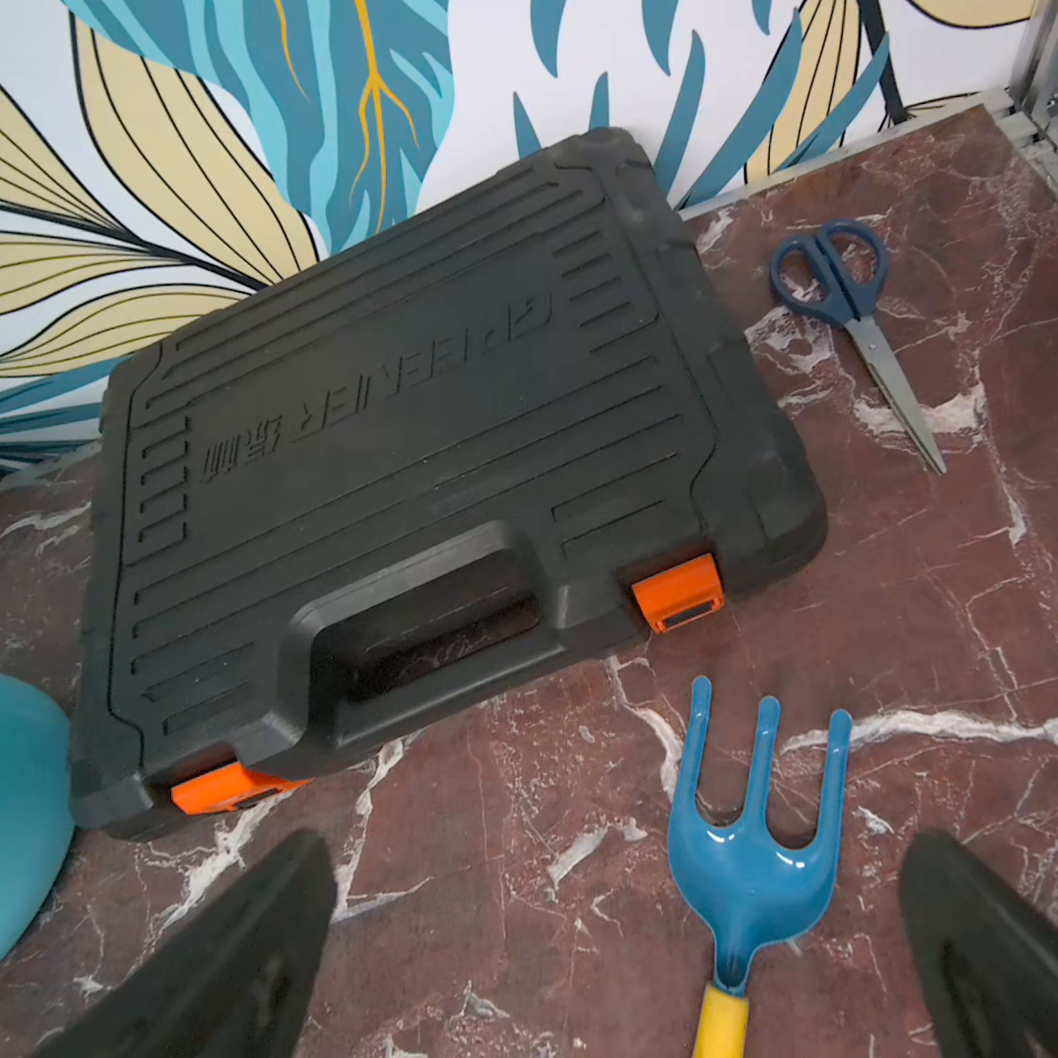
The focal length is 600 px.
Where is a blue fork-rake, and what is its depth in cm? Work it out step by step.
Pixel: (760, 887)
Edges: (670, 864), (835, 880)
Size in pixels = sqrt((835 - 670)**2 + (880 - 864)**2) = 166 px
Physical size ~ 6.9 cm
Distance from the camera = focal length * physical size / size in pixels = 600 * 6.9 / 166 = 24.9 cm
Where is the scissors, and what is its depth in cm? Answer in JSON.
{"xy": [848, 295], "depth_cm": 34.9}
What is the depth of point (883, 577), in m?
0.295
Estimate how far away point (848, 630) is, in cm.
29.0
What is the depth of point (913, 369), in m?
0.332
